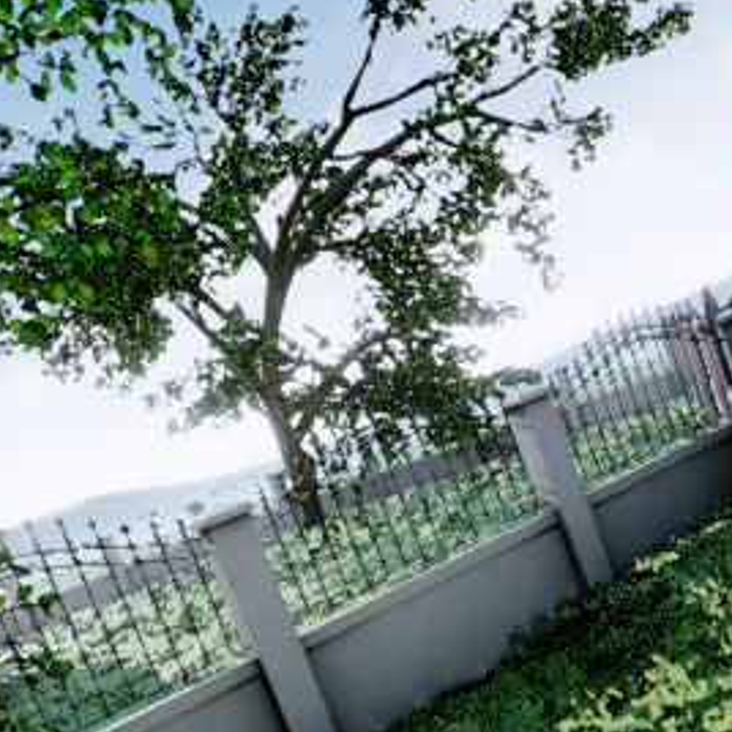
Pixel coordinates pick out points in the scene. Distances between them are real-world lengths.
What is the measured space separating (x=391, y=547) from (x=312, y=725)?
437 inches

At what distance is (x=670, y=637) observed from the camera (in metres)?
7.30

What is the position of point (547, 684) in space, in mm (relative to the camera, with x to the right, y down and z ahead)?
(1645, 2889, 7404)

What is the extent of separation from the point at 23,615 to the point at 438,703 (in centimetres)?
2686

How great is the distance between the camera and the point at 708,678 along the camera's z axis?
628cm

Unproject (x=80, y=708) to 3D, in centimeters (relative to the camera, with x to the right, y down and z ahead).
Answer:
(-426, 525, 1306)

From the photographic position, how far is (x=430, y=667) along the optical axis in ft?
27.2

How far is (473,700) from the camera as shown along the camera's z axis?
25.1 ft

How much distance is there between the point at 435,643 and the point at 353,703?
1038mm

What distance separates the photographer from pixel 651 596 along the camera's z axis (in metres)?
8.55

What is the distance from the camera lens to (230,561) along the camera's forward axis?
7.62 metres

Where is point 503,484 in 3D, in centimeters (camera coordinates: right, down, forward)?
(344, 302, 2095)

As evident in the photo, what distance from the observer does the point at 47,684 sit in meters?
17.2

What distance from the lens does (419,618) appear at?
838 centimetres

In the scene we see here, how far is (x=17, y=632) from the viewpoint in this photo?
101 feet

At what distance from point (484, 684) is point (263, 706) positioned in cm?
221
